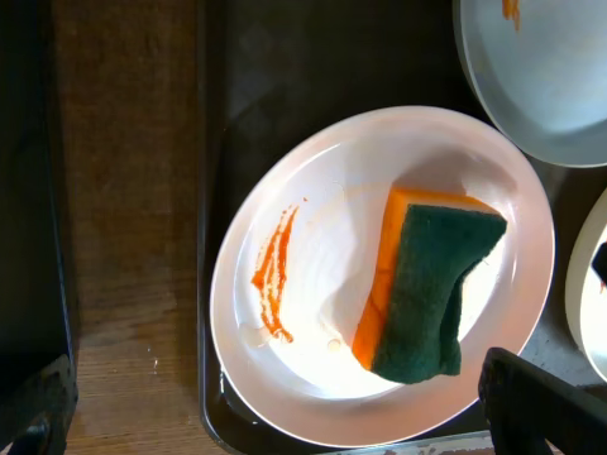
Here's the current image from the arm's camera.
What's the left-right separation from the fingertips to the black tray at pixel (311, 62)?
Right: 1.5 centimetres
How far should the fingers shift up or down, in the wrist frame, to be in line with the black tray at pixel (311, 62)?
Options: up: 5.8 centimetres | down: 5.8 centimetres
up: 5.8 centimetres
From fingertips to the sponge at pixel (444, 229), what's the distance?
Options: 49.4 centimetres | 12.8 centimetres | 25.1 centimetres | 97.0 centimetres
12.8 centimetres
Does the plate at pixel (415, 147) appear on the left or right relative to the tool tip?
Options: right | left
right
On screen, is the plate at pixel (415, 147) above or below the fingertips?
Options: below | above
above
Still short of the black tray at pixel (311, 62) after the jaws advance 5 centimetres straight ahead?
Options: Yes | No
Yes
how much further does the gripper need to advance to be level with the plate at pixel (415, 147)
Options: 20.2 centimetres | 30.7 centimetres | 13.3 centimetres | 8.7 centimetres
13.3 centimetres
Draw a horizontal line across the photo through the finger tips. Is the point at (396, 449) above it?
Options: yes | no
no
